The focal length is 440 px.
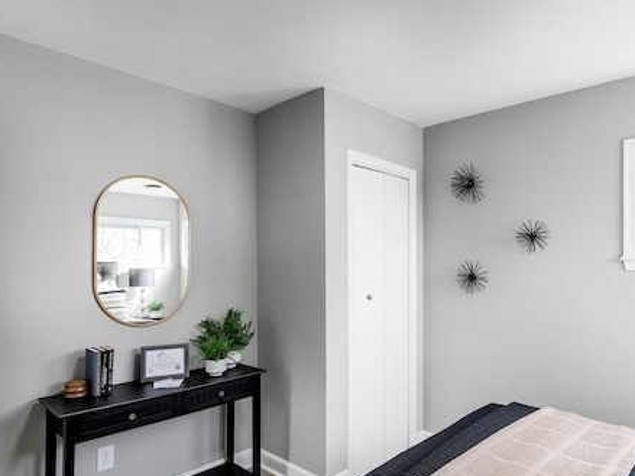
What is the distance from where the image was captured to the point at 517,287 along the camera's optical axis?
2.84 m

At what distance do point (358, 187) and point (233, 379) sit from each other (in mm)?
1441

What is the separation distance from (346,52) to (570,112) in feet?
4.89

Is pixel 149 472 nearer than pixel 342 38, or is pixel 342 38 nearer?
pixel 342 38

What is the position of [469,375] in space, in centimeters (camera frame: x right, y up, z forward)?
(113, -102, 309)

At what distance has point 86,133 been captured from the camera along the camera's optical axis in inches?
102

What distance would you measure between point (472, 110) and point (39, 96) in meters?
2.58

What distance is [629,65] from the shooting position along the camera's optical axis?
7.44 ft

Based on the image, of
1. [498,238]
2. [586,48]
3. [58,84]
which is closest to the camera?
[586,48]

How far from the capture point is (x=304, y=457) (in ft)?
9.09

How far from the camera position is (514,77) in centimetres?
251

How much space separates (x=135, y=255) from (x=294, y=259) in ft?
3.05

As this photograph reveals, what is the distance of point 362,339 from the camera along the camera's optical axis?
2.92m

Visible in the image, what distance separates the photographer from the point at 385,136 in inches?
124

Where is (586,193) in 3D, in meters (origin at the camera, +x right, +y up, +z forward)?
(1.68, 0.28, 2.55)

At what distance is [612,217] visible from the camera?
2.44 meters

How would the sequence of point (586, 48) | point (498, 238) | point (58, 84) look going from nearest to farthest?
point (586, 48) < point (58, 84) < point (498, 238)

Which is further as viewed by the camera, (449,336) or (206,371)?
(449,336)

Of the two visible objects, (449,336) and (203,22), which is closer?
(203,22)

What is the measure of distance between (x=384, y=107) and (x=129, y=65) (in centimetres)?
156

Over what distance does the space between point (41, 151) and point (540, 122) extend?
2897 millimetres

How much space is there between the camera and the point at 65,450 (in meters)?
2.08

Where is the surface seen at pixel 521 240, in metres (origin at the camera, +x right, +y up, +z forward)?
(1.39, -0.02, 2.84)
